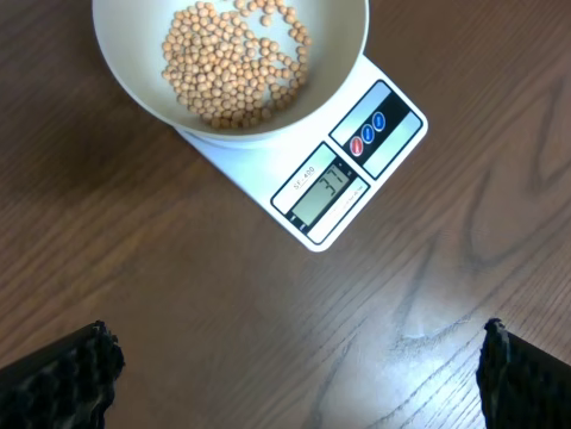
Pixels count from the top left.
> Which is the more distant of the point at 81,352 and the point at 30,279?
The point at 30,279
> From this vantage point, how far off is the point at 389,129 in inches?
12.7 in
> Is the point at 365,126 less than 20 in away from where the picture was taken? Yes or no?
Yes
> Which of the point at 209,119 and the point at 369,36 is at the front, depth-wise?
The point at 209,119
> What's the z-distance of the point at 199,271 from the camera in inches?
12.8 in
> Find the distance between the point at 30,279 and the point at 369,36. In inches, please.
14.0 in
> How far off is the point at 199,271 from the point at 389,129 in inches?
7.8 in
